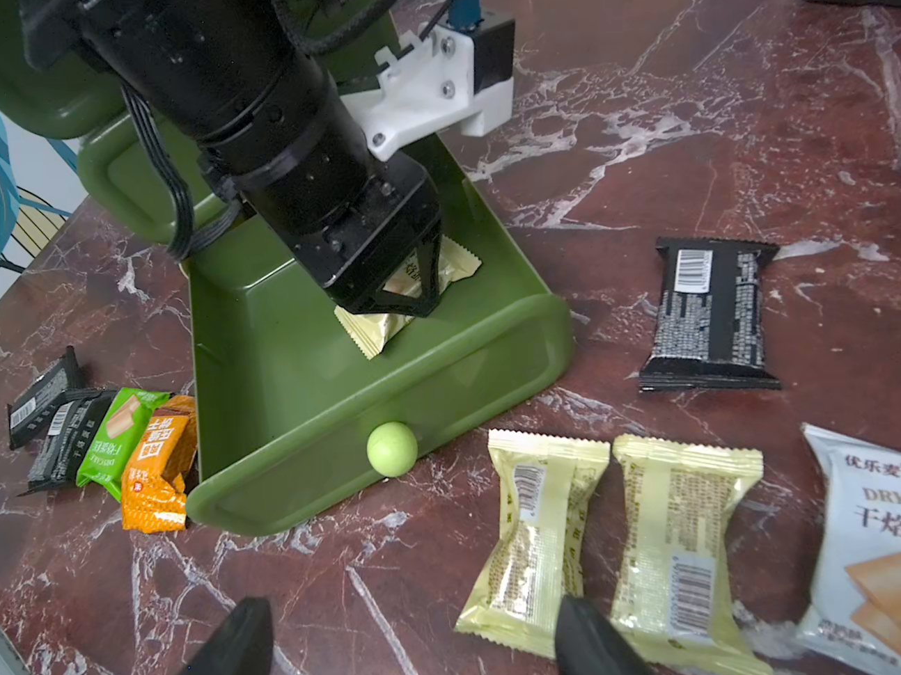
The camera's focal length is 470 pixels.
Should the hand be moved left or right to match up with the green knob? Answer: Left.
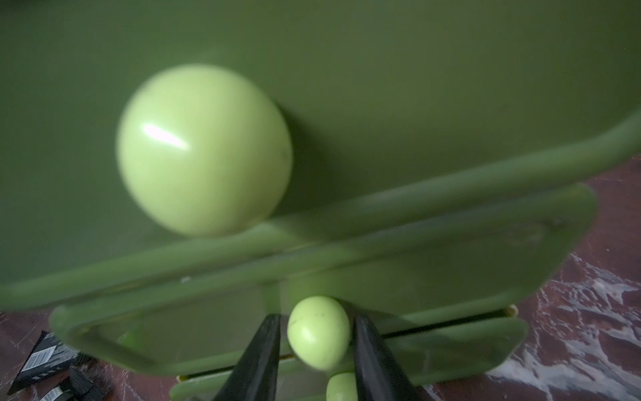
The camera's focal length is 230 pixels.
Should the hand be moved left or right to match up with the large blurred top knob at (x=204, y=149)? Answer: Left.
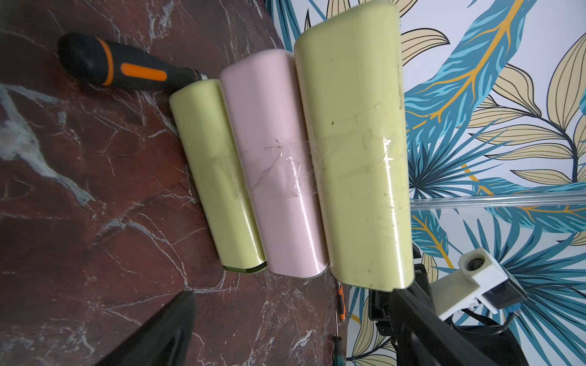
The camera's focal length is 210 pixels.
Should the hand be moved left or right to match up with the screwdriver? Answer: Left.
